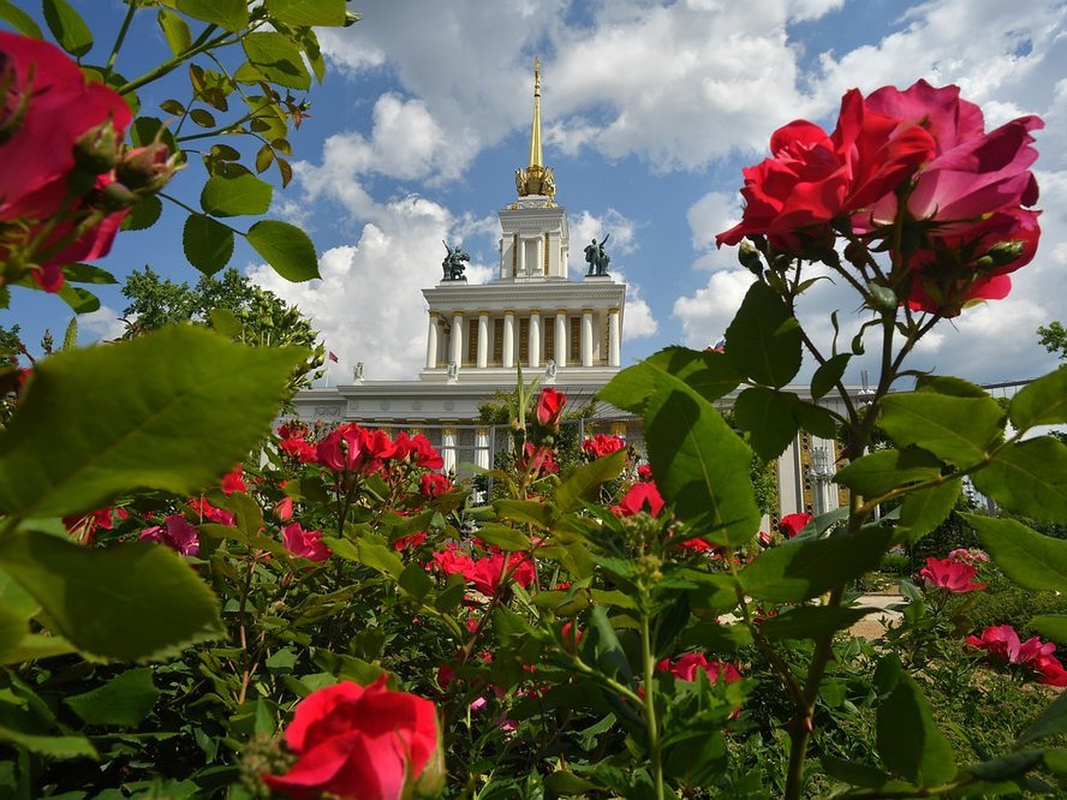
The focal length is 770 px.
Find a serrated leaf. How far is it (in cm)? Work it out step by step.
Location: (814, 565)
Opposite edges: (742, 586), (892, 540)
Size in the image = √((892 − 742)² + (586 − 540)²) = 157 px
Actual size ≈ 4.5 cm
Distance = focal length × actual size ÷ size in the image = 770 × 4.5 ÷ 157 = 22.1 cm
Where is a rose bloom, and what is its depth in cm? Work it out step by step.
Location: (826, 172)
Opposite edges: (715, 238), (916, 124)
Size in the image = √((916 − 715)² + (238 − 124)²) = 231 px
Actual size ≈ 7.9 cm
Distance = focal length × actual size ÷ size in the image = 770 × 7.9 ÷ 231 = 26.3 cm
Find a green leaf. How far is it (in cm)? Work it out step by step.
Location: (692, 453)
Opposite edges: (634, 366), (747, 539)
Size in the image = √((747 − 634)² + (539 − 366)²) = 207 px
Actual size ≈ 6.3 cm
Distance = focal length × actual size ÷ size in the image = 770 × 6.3 ÷ 207 = 23.4 cm
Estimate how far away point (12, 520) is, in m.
0.147
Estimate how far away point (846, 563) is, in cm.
21.6
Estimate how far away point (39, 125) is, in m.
0.161
